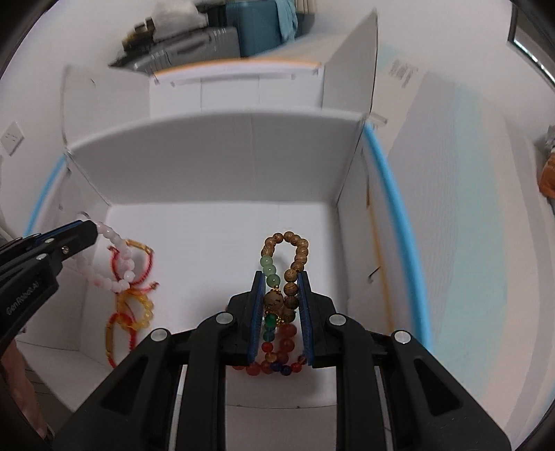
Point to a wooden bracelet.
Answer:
[295,257]

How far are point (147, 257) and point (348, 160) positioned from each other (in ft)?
0.782

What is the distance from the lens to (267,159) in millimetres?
189

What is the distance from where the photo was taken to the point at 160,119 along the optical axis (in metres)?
0.146

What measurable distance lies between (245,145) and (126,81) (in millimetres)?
295

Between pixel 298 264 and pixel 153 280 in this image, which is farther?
pixel 153 280

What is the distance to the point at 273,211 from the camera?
0.242 m

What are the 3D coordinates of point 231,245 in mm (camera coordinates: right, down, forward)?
(-54, 20, 220)

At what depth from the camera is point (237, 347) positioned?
2.44 inches

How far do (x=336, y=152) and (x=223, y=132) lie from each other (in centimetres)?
10.0

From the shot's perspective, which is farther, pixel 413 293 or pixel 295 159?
pixel 295 159

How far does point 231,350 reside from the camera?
0.060 m

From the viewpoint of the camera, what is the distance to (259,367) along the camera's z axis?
0.506 ft

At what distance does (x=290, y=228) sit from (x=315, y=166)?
0.073 meters

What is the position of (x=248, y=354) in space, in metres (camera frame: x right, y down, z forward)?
(-0.011, 0.042, 0.061)

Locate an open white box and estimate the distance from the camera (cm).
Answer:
(215,167), 19.6 cm

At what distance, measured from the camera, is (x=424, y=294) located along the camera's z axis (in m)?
0.085

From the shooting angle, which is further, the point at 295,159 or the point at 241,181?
the point at 241,181

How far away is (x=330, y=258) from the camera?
0.705 feet
